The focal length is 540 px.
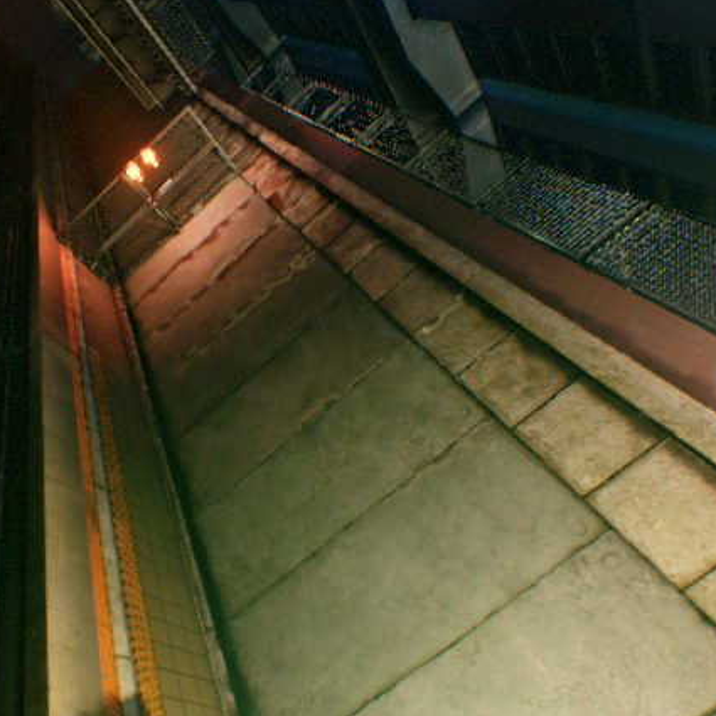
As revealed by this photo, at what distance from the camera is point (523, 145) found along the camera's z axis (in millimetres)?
25306

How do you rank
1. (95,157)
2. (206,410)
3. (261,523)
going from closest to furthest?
(261,523) → (206,410) → (95,157)

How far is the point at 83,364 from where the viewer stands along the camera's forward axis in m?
9.85

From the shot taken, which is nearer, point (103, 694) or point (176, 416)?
point (103, 694)

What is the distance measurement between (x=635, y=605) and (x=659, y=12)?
13.5 metres

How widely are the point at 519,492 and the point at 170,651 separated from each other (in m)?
4.57

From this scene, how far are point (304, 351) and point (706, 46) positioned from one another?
11.0 m

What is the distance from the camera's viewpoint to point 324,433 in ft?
27.1

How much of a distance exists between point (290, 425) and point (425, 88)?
2019cm

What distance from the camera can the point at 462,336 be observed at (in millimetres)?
8043

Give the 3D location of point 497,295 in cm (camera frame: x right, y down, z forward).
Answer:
(191, -81, 796)

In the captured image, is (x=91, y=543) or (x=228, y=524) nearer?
(x=91, y=543)

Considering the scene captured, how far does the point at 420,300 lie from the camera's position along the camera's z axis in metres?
8.94

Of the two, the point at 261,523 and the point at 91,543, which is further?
the point at 261,523

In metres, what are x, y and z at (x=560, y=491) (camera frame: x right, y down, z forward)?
(2.20, 1.50, 6.05)

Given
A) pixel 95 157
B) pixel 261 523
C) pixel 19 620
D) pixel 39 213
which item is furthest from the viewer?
pixel 95 157

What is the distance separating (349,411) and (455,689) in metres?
4.11

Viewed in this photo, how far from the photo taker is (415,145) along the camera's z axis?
2664 centimetres

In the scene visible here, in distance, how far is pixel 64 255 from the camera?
13.9m

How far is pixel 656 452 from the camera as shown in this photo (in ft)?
19.0

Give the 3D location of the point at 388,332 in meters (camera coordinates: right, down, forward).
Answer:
(0.45, -0.35, 8.92)

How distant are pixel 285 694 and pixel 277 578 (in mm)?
1484

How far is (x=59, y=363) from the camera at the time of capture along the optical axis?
910cm
